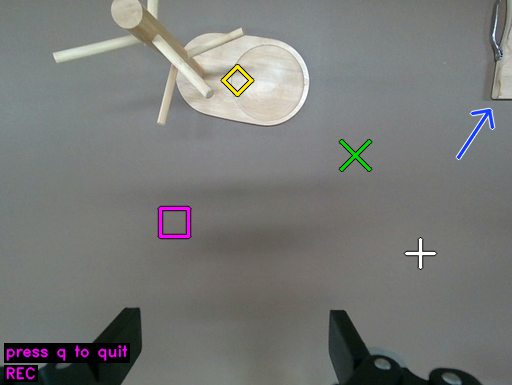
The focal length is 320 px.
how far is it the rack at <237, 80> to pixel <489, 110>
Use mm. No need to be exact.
426 millimetres
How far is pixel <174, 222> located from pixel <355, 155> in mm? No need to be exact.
339 millimetres
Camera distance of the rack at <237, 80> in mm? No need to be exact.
514 millimetres
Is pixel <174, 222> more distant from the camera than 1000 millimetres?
No
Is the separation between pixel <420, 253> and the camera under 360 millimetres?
No
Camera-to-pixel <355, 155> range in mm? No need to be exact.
548 millimetres
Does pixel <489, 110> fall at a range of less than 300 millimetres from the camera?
No
